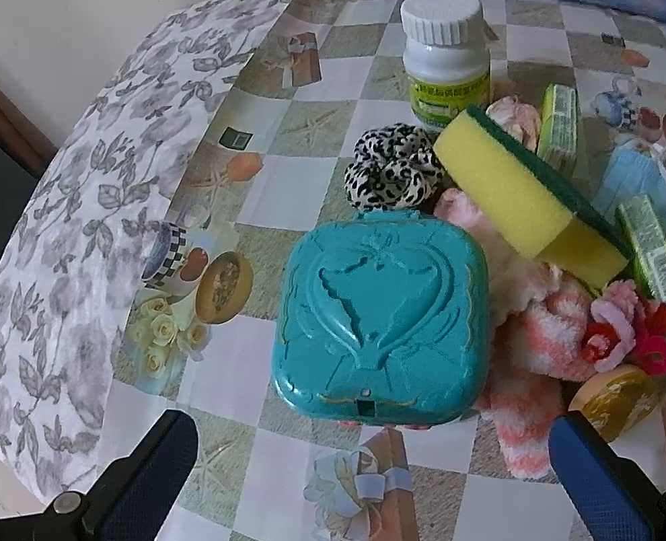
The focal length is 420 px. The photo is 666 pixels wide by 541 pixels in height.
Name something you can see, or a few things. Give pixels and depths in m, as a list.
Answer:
- pink fuzzy cloth (535,332): 0.155 m
- white pill bottle (445,59): 0.226 m
- leopard scrunchie (394,167): 0.234 m
- blue face mask (636,180): 0.206 m
- yellow-and-green sponge (529,194): 0.131 m
- teal plastic box (384,328): 0.145 m

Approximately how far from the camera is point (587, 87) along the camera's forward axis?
0.279m

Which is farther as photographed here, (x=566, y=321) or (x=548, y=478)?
(x=548, y=478)

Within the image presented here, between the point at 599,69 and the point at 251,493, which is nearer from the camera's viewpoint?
the point at 251,493

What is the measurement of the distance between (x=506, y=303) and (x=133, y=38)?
86.8 cm

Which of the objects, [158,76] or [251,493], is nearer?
[251,493]

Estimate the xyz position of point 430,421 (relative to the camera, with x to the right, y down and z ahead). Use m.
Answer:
(0.034, 0.053, 0.135)

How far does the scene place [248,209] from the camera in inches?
11.97

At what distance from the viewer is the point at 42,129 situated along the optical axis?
106.6cm

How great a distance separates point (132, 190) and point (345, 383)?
0.326 m

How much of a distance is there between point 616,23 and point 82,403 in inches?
24.70

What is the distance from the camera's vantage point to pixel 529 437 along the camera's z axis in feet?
0.537

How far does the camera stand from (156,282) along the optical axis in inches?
11.29

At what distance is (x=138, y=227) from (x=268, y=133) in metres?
0.141

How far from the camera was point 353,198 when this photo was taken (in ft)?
0.745

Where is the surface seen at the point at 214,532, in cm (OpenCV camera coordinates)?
(-7.6, 15.7, 20.7)

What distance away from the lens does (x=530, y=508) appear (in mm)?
168

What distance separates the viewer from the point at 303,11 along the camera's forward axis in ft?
1.350
